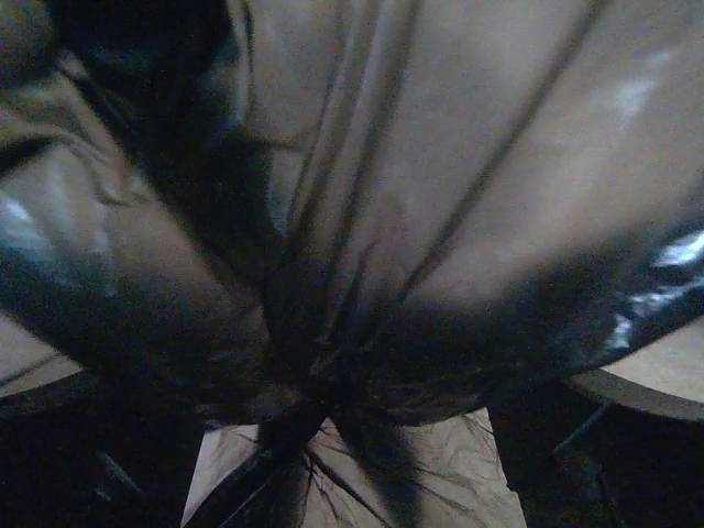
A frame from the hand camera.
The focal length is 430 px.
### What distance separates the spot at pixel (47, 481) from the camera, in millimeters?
I'd estimate 66 mm.

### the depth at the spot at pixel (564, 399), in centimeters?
8.6 cm.

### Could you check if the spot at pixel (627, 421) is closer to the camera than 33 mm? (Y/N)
N

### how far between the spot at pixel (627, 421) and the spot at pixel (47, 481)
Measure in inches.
Somewhere around 3.6 in.

